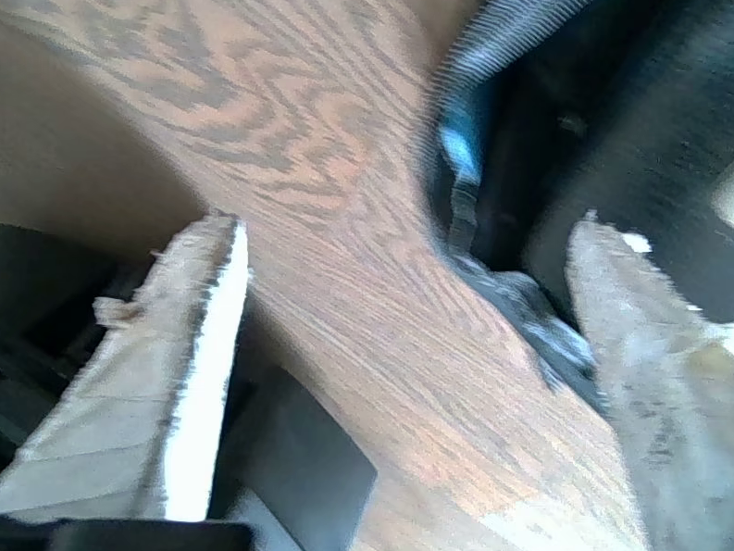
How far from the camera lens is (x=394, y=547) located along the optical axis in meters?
0.822

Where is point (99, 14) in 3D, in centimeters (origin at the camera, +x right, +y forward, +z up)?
(-18.5, 40.5, 18.0)

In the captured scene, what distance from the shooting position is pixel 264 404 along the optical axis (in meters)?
0.492

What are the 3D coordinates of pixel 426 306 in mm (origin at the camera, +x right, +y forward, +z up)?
(46, 464, -24)

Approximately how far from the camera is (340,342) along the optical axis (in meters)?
0.549

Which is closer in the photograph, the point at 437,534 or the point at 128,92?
the point at 128,92

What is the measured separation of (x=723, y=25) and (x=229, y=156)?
359 mm

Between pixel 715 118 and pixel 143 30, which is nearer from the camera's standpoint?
pixel 715 118

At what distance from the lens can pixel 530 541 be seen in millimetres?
653

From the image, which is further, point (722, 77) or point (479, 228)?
point (479, 228)

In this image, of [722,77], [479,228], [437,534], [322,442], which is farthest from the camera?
[437,534]

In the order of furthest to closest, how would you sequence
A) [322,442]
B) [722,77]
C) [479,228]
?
[322,442]
[479,228]
[722,77]

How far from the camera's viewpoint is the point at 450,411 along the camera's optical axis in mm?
551

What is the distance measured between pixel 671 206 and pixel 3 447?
38.4 cm

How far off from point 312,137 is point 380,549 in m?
0.658

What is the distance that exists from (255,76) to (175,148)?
0.381 ft

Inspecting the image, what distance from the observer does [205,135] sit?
44.1 centimetres

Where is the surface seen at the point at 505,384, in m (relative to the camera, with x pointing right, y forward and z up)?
(0.113, 0.491, -0.089)

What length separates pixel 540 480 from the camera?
56.9 cm

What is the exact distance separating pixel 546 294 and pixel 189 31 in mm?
298

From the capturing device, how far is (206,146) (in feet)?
1.469

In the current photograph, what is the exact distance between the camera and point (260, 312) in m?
0.570

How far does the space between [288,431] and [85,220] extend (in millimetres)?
302
